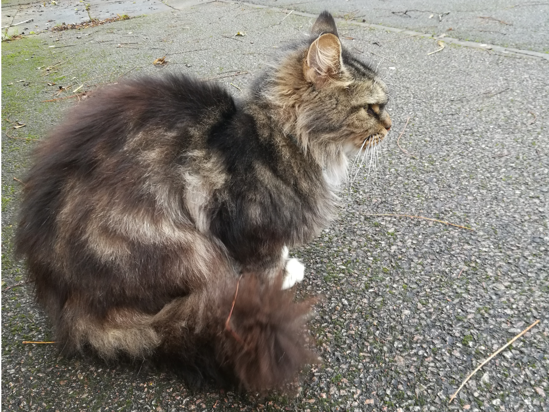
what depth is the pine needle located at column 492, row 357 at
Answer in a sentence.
The pine needle located at column 492, row 357 has a depth from the camera of 33.3 centimeters.
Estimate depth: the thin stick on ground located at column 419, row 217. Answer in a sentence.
The distance between the lens and the thin stick on ground located at column 419, row 217 is 45.7 centimeters.
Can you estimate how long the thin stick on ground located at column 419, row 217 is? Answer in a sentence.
End to end, the thin stick on ground located at column 419, row 217 spans about 10.3 centimeters.
